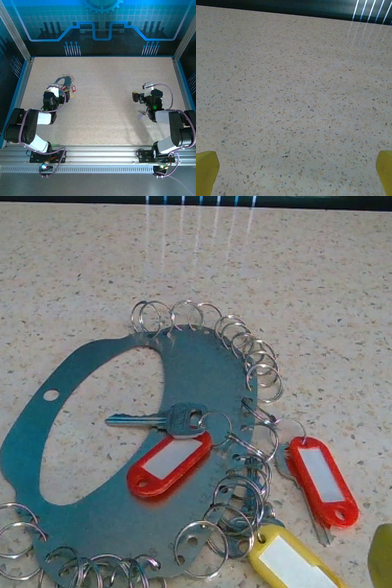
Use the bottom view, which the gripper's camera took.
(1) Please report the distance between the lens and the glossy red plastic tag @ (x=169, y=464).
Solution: The depth is 195 millimeters.
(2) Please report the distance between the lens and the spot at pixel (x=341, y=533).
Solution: The depth is 183 millimeters.
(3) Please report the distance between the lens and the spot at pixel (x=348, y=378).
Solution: The depth is 252 millimeters.
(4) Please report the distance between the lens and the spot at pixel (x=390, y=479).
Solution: The depth is 205 millimeters.
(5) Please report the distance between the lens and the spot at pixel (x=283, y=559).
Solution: The depth is 168 millimeters.
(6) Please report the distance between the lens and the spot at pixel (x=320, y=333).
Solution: The depth is 280 millimeters.
